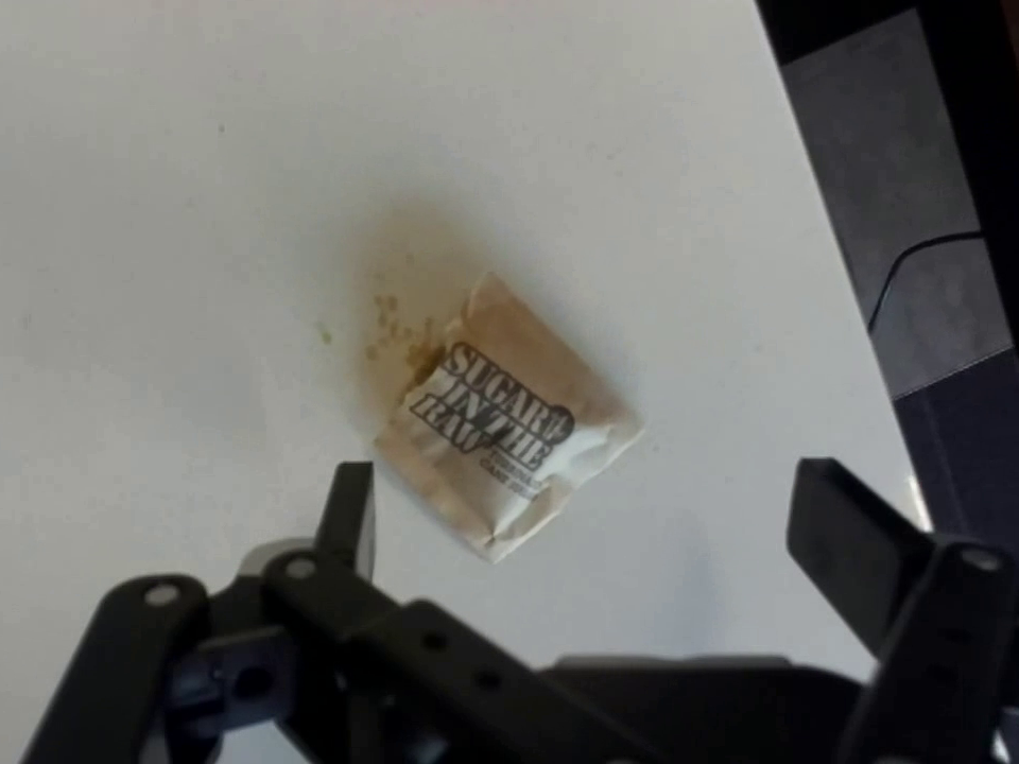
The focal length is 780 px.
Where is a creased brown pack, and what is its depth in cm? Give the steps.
Location: (504, 428)
Opposite edges: (423, 494), (568, 348)
Span in the image = √((568 - 423)² + (494 - 348)²) = 206 px
True span ≈ 4.7 cm
Depth = focal length × true span / span in the image = 780 × 4.7 / 206 = 17.8 cm
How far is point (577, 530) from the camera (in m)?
0.191
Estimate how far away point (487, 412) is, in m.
0.171
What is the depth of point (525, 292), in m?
0.179
